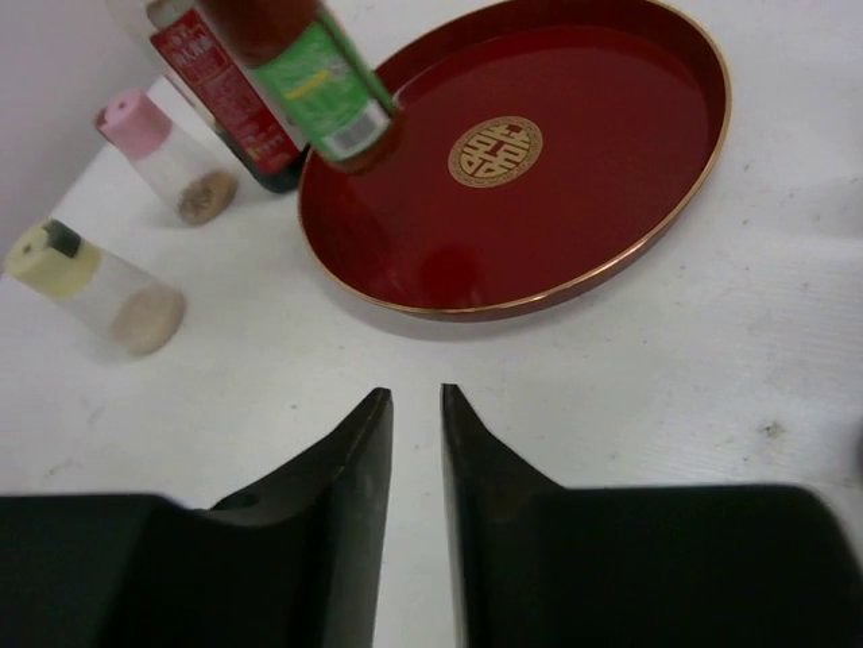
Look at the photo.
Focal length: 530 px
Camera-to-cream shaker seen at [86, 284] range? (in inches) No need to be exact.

14

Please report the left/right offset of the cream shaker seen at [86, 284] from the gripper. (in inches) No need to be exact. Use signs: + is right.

-9

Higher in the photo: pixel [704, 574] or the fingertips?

the fingertips

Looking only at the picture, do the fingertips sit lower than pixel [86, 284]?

yes

